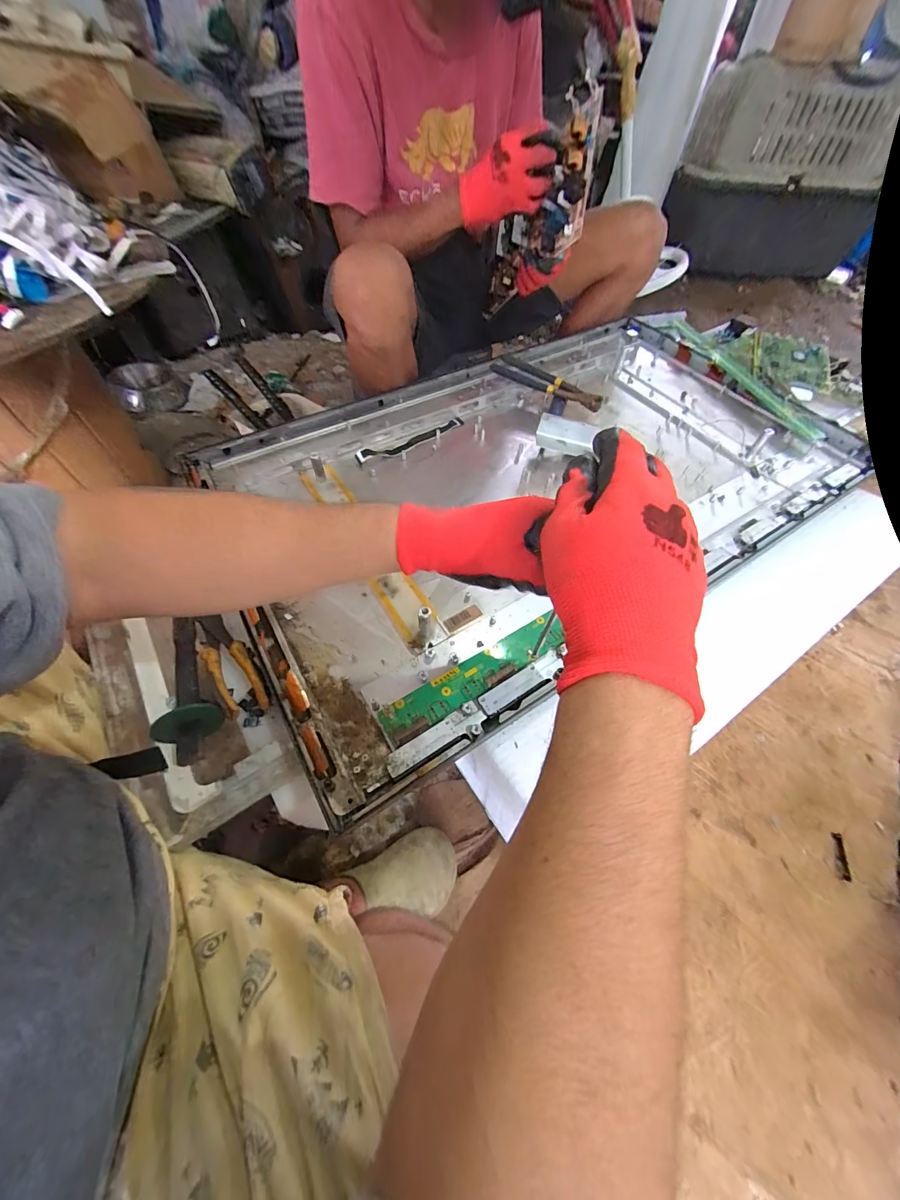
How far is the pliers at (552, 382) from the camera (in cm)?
75.7
